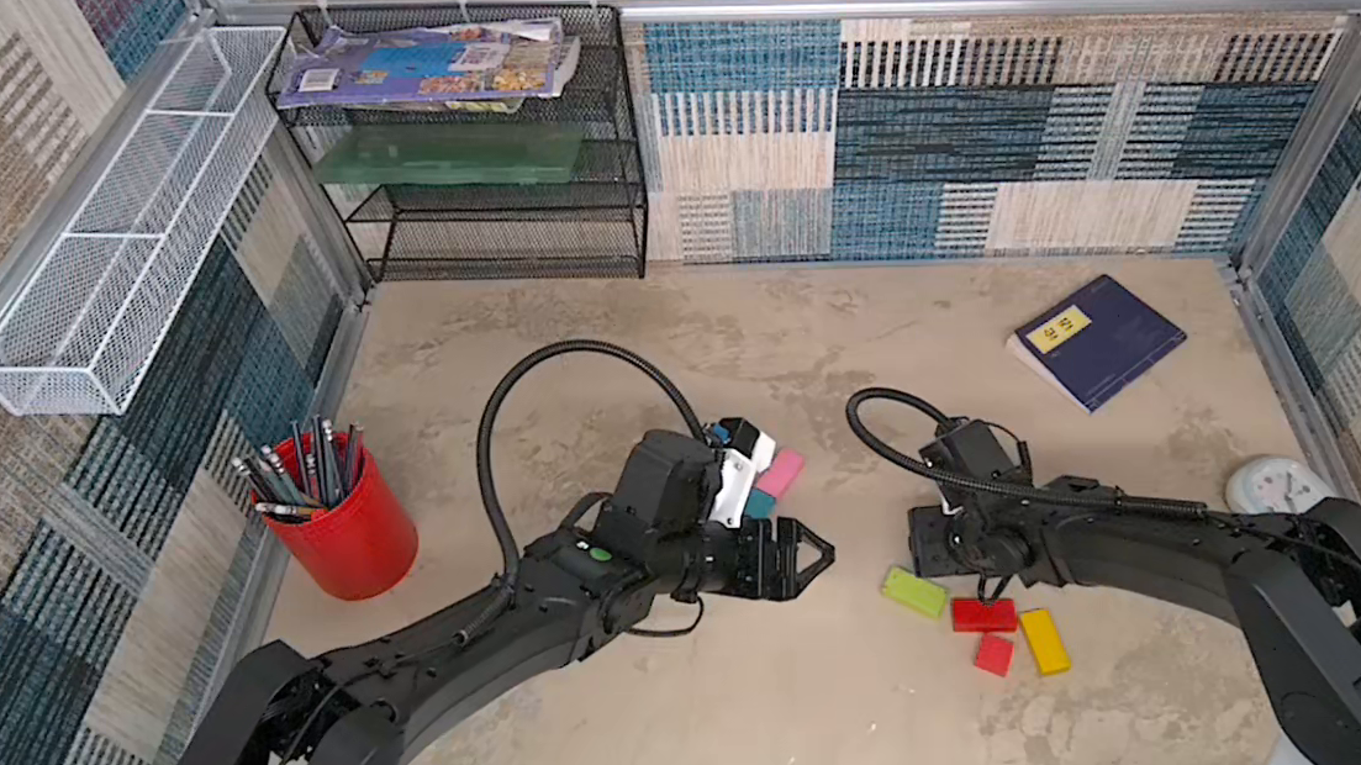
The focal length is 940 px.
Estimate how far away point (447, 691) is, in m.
0.501
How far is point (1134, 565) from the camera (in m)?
0.613
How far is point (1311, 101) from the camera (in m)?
1.086
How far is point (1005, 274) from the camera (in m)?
1.233
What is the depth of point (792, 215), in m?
1.215
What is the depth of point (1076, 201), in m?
1.212
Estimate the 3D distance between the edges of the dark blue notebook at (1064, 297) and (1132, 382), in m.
0.133
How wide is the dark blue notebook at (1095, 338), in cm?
17.8
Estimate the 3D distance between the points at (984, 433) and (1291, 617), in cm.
31.3
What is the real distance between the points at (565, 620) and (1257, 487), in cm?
75.6
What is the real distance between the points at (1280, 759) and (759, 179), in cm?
82.7
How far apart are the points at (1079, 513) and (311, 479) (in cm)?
69.5
